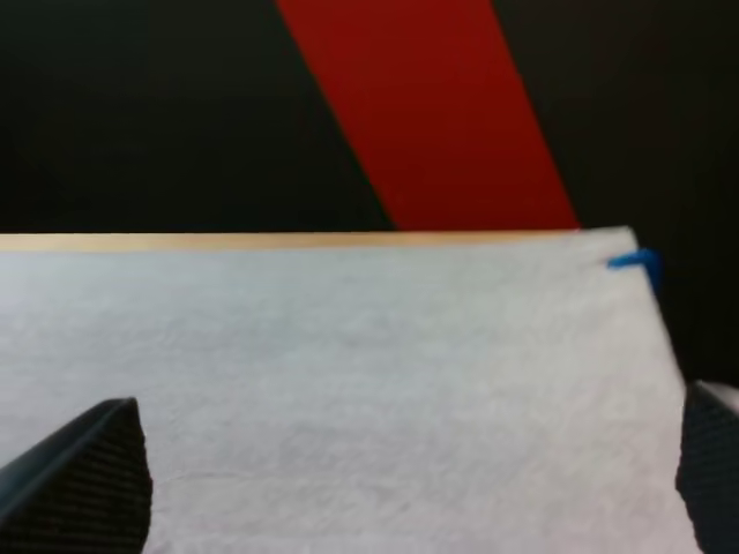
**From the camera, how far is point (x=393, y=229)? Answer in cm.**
About 109.8 cm from the camera.

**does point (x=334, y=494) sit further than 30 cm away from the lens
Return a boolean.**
true

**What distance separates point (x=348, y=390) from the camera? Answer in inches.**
Depth: 24.8 in.

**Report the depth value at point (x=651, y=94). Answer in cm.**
Roughly 92.5 cm.

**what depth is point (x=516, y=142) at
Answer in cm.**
The depth is 99.1 cm.

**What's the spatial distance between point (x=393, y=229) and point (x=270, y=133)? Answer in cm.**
Somewhere around 23.5 cm.

